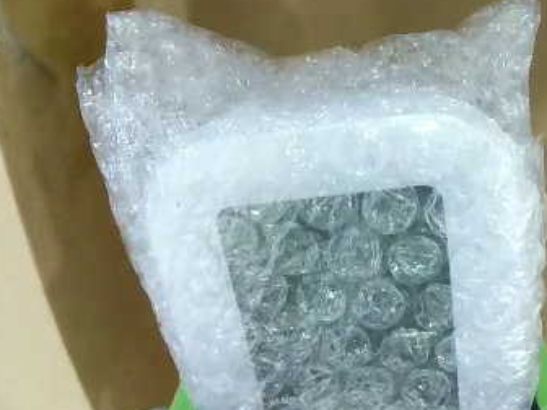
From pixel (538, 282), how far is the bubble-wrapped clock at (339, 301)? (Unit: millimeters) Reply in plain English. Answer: They're about 36 millimeters apart.
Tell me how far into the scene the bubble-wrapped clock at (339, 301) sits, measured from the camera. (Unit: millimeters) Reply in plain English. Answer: It's roughly 102 millimeters from the lens.
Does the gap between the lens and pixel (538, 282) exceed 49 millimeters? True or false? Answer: True
